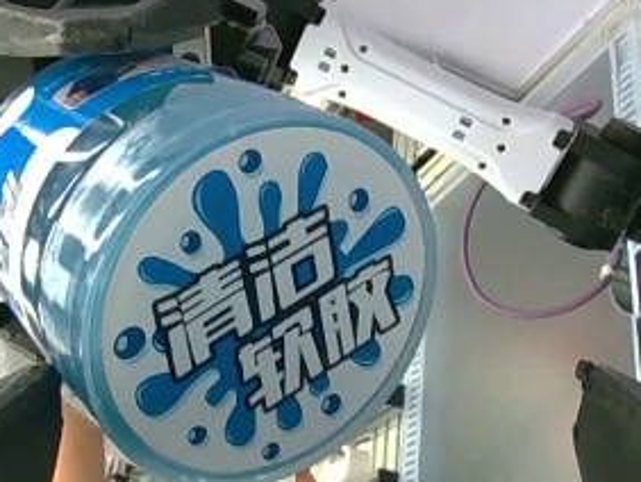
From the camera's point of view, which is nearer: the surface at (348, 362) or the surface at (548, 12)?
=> surface at (348, 362)
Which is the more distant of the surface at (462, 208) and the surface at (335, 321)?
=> surface at (462, 208)
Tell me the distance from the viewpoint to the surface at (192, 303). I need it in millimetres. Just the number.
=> 132
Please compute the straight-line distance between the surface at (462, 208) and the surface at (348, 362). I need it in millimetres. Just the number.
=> 922
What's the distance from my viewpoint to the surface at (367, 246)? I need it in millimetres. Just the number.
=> 147
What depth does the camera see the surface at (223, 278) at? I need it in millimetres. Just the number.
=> 133
